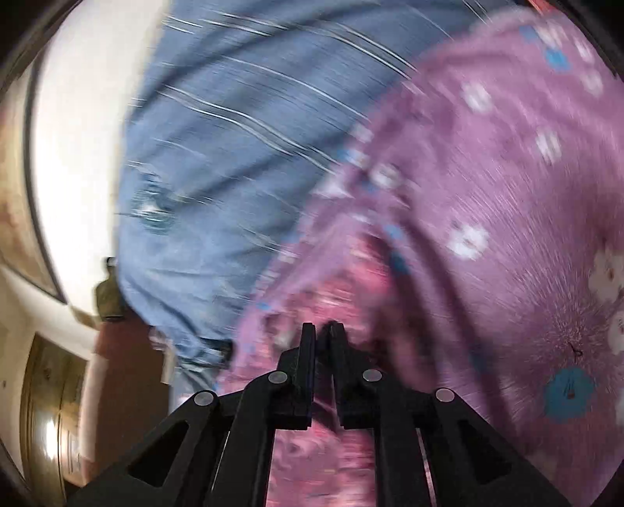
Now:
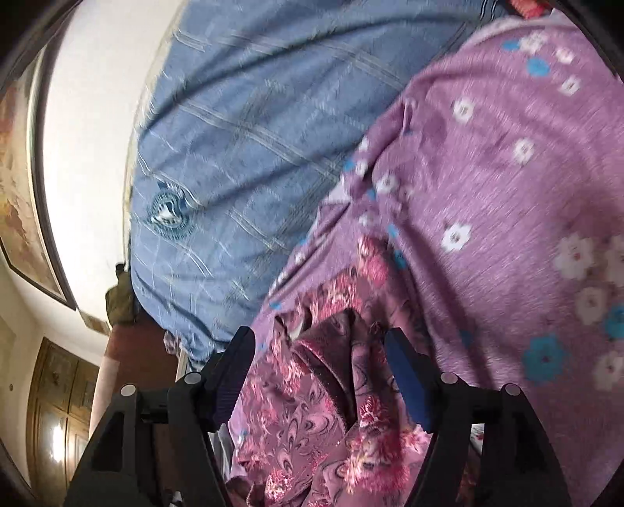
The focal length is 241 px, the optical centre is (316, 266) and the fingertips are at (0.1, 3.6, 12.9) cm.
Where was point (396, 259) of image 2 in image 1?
[395, 263]
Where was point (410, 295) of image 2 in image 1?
[412, 308]
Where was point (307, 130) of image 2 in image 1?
[300, 117]
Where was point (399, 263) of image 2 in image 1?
[399, 268]
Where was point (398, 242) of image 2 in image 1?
[400, 245]
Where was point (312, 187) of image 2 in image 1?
[304, 179]
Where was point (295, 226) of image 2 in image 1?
[286, 222]
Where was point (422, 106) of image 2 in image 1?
[430, 93]
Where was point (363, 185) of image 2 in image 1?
[363, 179]
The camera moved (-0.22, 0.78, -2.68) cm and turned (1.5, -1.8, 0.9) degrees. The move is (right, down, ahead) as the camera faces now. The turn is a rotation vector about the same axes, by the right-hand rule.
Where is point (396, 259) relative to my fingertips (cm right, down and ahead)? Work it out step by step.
Same point in image 1: (395, 263)
Lens distortion: small
Without the rotation = (395, 263) rotated by (-1.5, 1.8, -0.9) degrees = (403, 268)
Disparity in y = 268 - 259 = 9 px, too small to triangulate
Depth ≈ 18.5 cm
Right of the camera ≈ 6.4 cm
Down from the camera ≈ -0.6 cm
From the fingertips = (right, down, depth) - fingertips = (6.4, -0.6, 18.5) - (0.1, 3.6, 12.9) = (6.3, -4.2, 5.6) cm
If I closed now, would that point be between the fingertips? no
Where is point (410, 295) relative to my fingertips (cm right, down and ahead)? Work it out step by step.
Same point in image 1: (412, 308)
Lens distortion: small
Without the rotation = (412, 308) rotated by (-1.5, 1.8, -0.9) degrees = (422, 314)
Disparity in y = 314 - 295 = 19 px
Pixels from centre = 314 - 266 = 48 px
Depth = (focal length * move down - pixels from centre * move ahead) / disparity = (241 * 0.78 - 48 * (-2.68)) / 19 = (187.98 - (-128.64)) / 19 = 316.62 / 19 = 16.7 cm
Right of the camera ≈ 6.9 cm
Down from the camera ≈ 2.1 cm
From the fingertips = (right, down, depth) - fingertips = (6.9, 2.1, 16.7) - (0.1, 3.6, 12.9) = (6.8, -1.5, 3.8) cm
If I closed now, would that point be between the fingertips? no
